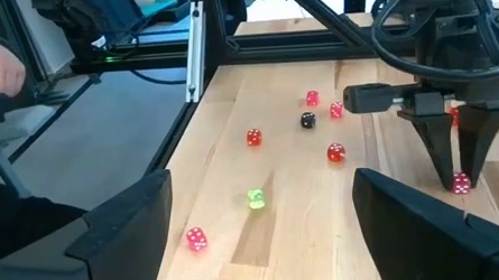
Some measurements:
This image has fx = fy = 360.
fingers to the green die located at x=255, y=194 forward along the tool axis: 0.198 m.
required lateral move for the black die located at x=307, y=118: Right.
end effector to the black die located at x=307, y=118 axial: 0.298 m.
L/R of the pink die located at x=334, y=110 w.r.t. gripper: Right.
the pink die located at x=334, y=110 depth (from camera): 0.431 m.
